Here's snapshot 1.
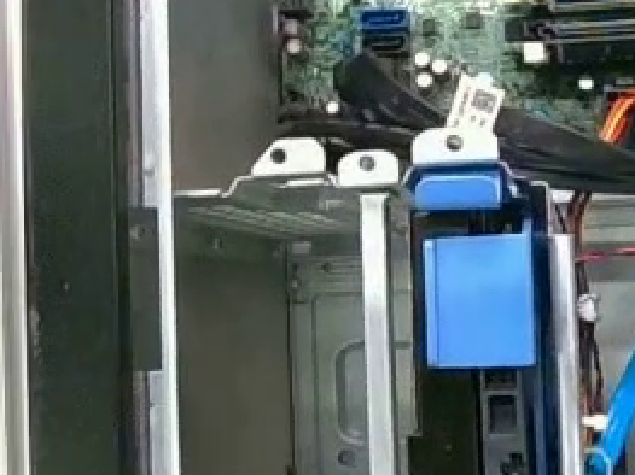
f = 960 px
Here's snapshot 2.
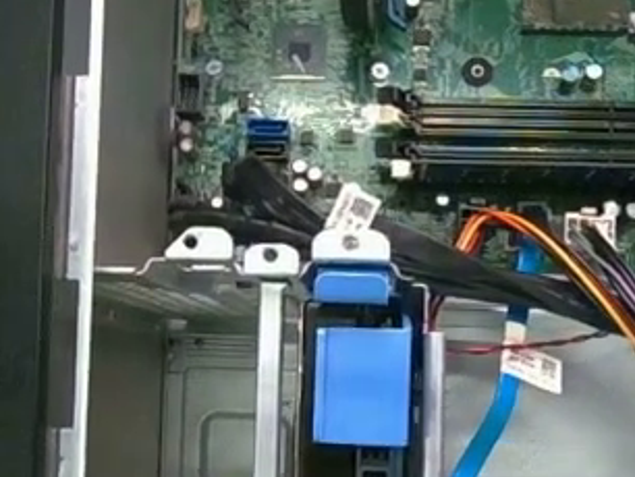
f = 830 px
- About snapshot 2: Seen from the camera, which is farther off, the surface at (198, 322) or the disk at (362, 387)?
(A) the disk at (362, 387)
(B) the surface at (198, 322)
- B
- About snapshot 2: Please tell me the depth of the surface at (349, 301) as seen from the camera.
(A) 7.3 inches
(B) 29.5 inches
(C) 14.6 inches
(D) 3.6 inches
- A
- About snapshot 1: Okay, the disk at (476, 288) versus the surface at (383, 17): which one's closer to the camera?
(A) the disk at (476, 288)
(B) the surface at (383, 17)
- A
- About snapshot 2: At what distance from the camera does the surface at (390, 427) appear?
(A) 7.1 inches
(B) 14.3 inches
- A
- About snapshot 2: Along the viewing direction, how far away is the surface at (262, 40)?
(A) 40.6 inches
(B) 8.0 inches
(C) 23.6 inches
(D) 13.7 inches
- D
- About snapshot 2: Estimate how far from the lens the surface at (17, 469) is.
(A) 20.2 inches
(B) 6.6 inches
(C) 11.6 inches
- B
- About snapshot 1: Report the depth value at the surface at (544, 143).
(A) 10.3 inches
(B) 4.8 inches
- A
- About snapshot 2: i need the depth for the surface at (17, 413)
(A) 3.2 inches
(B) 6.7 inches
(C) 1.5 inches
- B
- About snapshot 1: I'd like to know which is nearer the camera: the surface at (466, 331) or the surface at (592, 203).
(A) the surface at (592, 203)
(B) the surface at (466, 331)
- B
